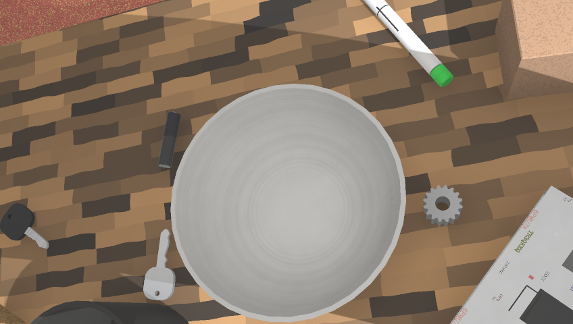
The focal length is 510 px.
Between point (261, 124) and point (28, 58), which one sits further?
point (28, 58)

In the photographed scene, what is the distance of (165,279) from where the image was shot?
380 mm

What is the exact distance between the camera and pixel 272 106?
0.357m

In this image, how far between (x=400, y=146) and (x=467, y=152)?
0.150ft

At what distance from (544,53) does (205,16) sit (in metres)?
0.269

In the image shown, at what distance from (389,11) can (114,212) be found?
265 millimetres

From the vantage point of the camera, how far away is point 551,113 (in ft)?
1.135

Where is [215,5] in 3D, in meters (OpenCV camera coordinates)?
(-0.061, -0.134, 0.440)

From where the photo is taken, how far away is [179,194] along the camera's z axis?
0.343m

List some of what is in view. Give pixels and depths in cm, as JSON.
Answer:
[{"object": "gear", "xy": [445, 198], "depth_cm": 33.5}, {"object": "key", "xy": [160, 273], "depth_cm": 38.2}, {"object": "battery", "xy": [169, 140], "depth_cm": 40.4}, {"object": "bowl", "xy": [288, 202], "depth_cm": 37.1}, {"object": "marker", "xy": [411, 42], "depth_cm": 37.3}]

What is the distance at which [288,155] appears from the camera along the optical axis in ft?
1.242

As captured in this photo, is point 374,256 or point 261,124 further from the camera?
point 261,124

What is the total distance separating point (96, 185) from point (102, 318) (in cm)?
11.1

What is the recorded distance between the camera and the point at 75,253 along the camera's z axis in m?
0.409

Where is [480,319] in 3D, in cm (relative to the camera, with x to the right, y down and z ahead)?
(11.6, 9.4, 30.5)

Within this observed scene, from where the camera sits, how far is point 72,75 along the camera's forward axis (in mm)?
459

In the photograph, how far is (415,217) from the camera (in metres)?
0.350

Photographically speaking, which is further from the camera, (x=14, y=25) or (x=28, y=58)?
(x=14, y=25)
